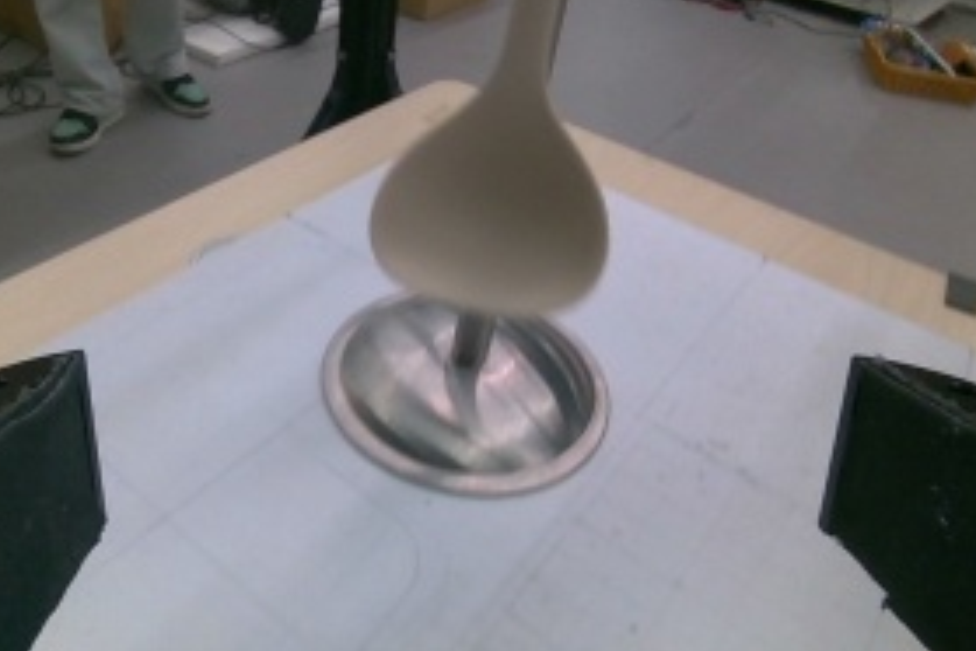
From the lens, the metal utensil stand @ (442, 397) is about 38.3 cm away.
